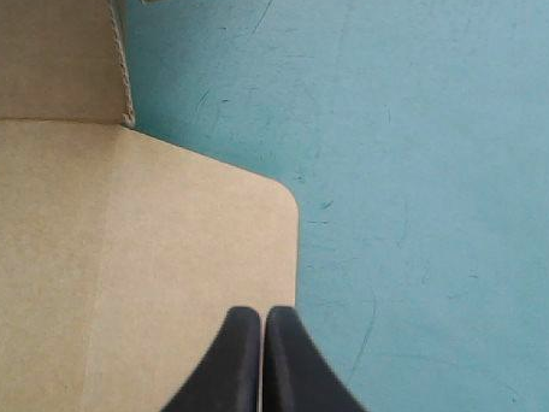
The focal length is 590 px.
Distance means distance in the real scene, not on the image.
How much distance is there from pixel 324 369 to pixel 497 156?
0.301 m

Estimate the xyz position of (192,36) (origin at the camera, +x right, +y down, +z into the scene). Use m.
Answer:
(-0.054, -0.110, 0.384)

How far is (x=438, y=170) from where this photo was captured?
1.170 feet

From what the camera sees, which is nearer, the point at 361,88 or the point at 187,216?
the point at 187,216

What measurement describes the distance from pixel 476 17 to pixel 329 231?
18.6cm

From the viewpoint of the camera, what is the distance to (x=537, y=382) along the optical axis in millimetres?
313

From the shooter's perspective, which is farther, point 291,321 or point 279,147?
point 279,147

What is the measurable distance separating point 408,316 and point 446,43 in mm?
184

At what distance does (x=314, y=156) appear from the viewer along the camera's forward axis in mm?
356

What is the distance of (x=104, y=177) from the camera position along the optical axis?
1.065 feet

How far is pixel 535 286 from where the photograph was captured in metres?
0.333

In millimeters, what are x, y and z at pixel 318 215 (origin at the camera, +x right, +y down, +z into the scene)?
(25, 5, 342)

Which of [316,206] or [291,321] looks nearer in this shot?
[291,321]

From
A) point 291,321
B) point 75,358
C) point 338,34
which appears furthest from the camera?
point 338,34

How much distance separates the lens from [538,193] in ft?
1.163

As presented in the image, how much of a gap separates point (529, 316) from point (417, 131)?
122 mm

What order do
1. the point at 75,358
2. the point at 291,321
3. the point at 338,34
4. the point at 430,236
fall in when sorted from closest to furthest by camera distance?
1. the point at 291,321
2. the point at 75,358
3. the point at 430,236
4. the point at 338,34

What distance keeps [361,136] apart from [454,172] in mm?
58

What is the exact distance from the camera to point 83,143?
33.2 cm

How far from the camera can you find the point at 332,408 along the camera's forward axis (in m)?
0.083

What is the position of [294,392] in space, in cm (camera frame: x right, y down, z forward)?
(0.3, 2.7, 8.7)

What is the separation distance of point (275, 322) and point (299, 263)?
22.0 centimetres

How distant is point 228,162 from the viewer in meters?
0.351
